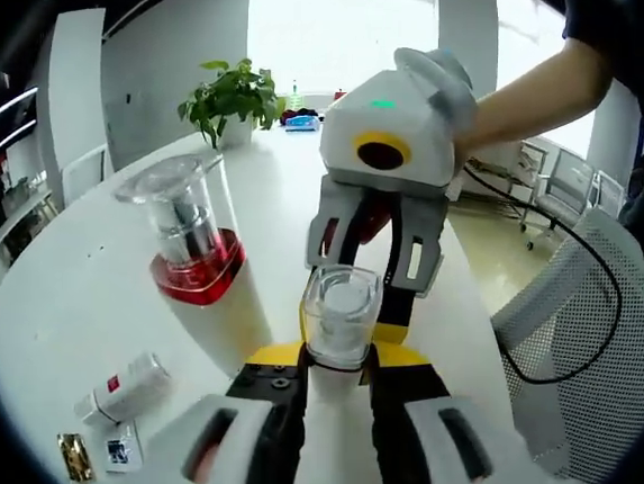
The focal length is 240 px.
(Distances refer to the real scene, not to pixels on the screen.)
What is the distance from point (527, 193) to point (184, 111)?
116.68 inches

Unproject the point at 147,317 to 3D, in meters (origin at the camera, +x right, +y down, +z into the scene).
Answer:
(-0.194, 0.085, 0.200)

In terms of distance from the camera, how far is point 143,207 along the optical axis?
0.061 meters

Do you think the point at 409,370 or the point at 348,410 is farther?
the point at 348,410

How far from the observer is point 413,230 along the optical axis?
0.139 metres

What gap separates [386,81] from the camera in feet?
0.327

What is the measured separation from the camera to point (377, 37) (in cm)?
149.2

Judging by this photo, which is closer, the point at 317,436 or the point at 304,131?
the point at 317,436

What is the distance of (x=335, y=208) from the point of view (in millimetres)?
155

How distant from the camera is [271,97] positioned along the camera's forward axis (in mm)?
661

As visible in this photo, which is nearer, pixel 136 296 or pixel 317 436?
pixel 317 436

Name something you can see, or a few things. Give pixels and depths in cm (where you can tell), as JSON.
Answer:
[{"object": "round white table", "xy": [60, 316]}, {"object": "small white bottle", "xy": [128, 390]}, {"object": "potted plant", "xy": [234, 101], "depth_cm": 60.8}, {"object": "tall white bottle", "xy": [199, 254], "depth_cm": 8.2}, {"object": "mesh chair", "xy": [582, 326]}, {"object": "black cable", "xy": [618, 294]}]

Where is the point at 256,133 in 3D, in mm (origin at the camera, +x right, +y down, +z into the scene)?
(-296, -481, 953)

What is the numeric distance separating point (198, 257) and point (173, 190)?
1.08 inches

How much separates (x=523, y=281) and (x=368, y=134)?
183.4cm

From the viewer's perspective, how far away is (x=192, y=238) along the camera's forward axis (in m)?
0.078

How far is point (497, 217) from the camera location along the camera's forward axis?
6.184 ft

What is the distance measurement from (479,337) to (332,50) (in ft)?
7.645
